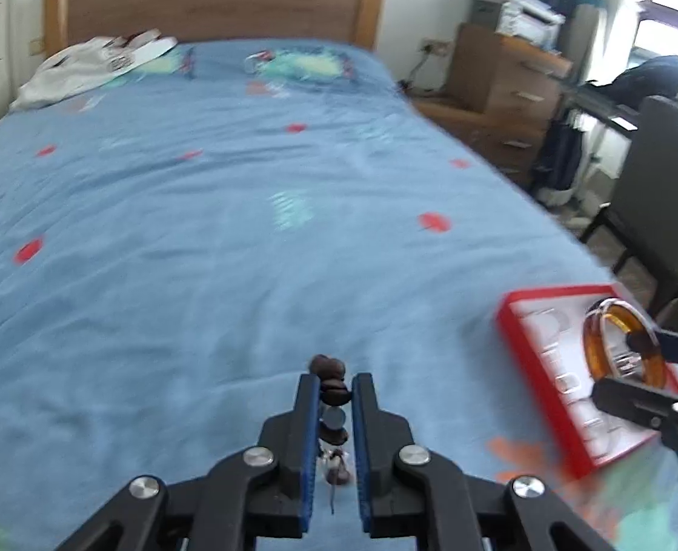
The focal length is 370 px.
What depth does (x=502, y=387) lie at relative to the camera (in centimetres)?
31.3

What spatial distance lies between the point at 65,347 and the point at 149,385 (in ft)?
0.318

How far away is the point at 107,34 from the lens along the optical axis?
3.730 ft

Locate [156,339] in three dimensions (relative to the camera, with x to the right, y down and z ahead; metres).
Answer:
(-0.157, 0.054, 0.290)

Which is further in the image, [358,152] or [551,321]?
[358,152]

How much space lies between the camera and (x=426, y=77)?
5.736 feet

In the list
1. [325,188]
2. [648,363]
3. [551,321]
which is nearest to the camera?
[648,363]

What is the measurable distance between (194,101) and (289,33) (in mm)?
863

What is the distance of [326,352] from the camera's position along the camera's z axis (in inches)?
12.33

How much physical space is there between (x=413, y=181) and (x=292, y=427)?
1.930 ft

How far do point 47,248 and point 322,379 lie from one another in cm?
42.0

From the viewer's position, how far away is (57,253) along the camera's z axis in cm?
34.3

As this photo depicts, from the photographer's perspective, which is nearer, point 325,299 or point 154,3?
point 325,299

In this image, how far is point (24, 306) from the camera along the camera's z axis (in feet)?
0.910

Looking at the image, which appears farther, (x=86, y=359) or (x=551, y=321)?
(x=551, y=321)

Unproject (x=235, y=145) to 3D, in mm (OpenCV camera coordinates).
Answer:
(-186, -236, 625)

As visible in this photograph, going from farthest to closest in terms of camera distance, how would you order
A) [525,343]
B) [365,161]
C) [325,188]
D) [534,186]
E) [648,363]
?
[534,186] → [365,161] → [325,188] → [525,343] → [648,363]

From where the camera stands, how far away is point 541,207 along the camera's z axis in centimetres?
183.1

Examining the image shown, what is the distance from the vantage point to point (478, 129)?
1580mm

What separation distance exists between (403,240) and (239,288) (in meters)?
0.219

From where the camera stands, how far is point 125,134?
2.081 feet

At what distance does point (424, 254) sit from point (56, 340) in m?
0.416

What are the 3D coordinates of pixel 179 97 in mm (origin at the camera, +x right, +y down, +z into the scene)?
(-426, -478, 851)
